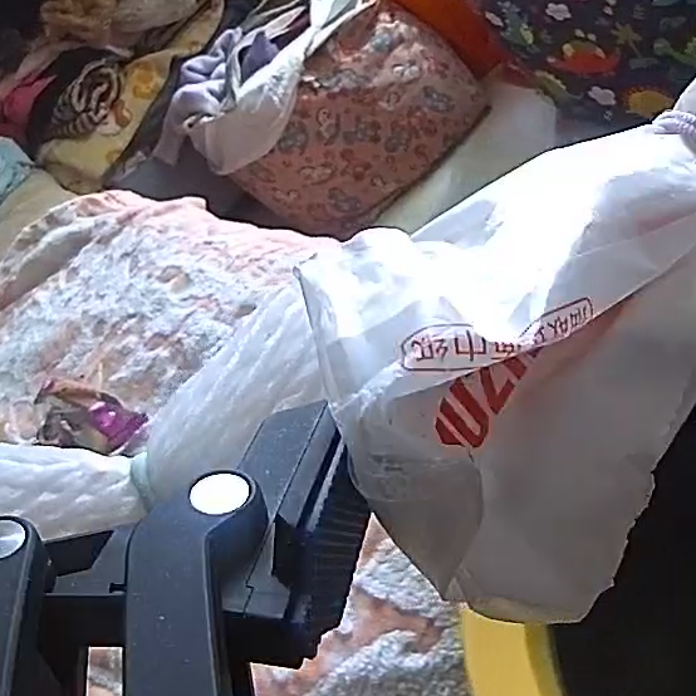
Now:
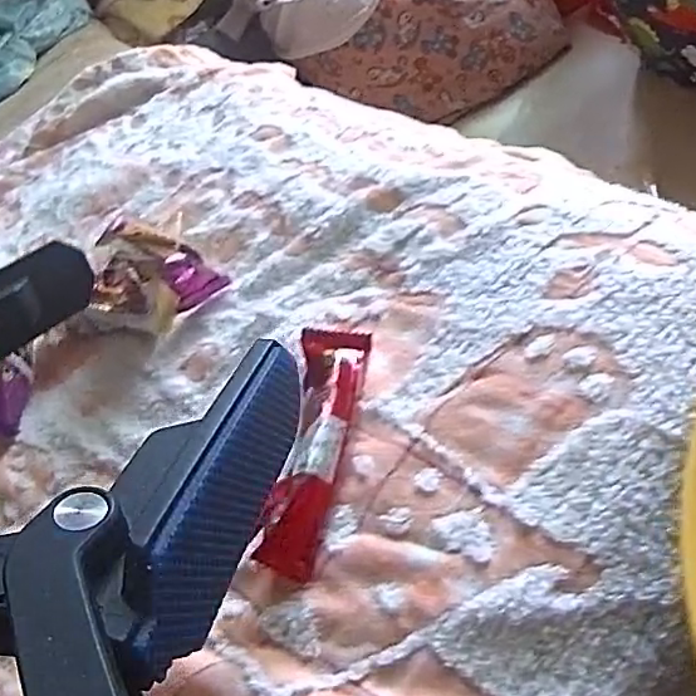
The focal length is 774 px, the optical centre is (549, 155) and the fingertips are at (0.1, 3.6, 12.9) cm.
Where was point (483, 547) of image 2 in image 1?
[347, 620]
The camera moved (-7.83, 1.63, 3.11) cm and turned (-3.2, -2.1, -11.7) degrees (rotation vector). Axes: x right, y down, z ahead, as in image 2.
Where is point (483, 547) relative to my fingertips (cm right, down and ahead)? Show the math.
In image 1: (347, 620)
Lens distortion: too large to triangulate
Depth ≈ 22.5 cm
Right of the camera ≈ -2.1 cm
Down from the camera ≈ 12.6 cm
From the fingertips = (right, down, depth) - fingertips = (-2.1, 12.6, 22.5) - (0.1, 3.6, 12.9) = (-2.2, 9.0, 9.6) cm
Would the fingertips close on that exact spot? no
